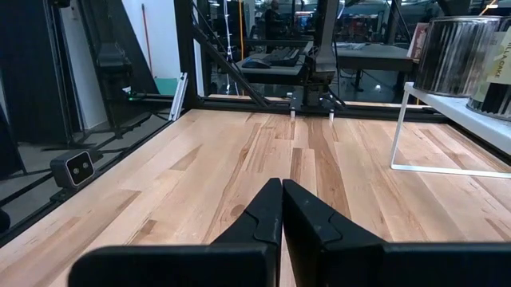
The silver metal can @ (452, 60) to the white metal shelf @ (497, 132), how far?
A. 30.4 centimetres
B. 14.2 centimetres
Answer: B. 14.2 centimetres
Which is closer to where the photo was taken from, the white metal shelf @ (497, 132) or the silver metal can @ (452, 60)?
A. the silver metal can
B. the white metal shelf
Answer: B. the white metal shelf
